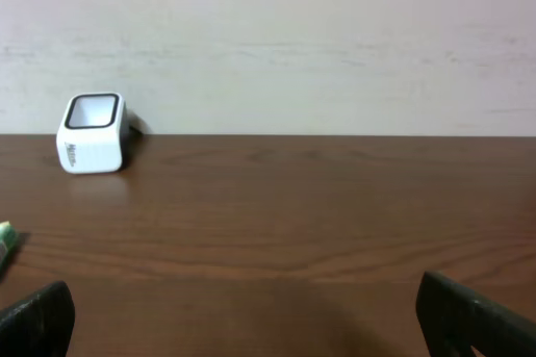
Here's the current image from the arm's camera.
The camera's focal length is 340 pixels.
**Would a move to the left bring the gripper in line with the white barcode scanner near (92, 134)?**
Yes.

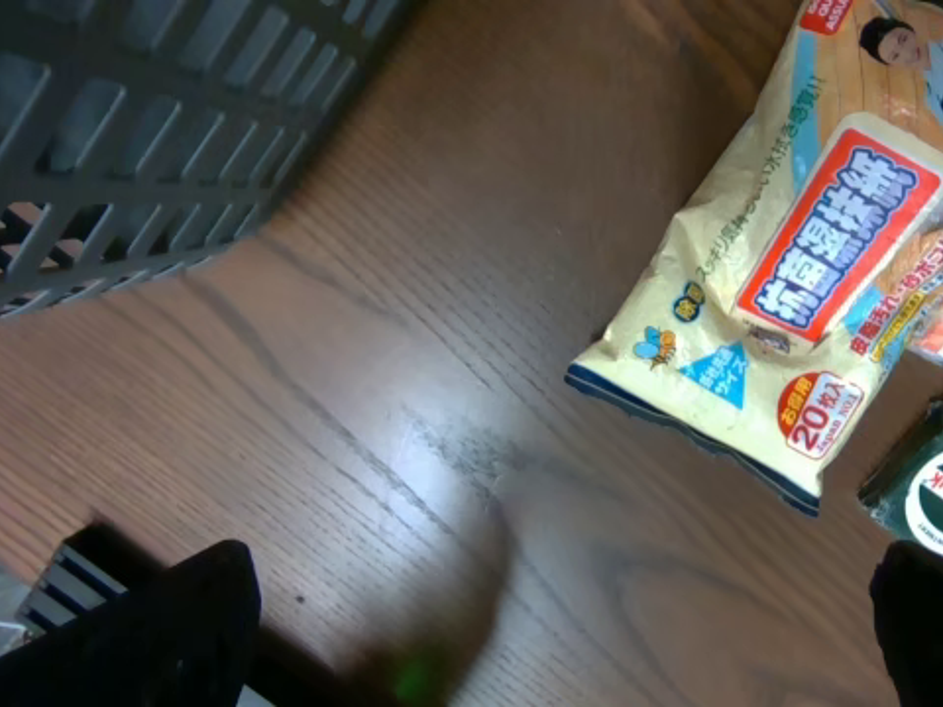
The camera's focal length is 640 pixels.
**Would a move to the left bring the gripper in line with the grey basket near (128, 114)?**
Yes.

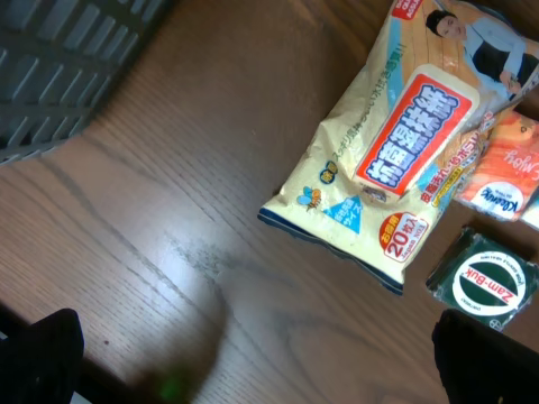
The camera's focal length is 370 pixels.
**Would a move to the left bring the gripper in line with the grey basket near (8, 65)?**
Yes.

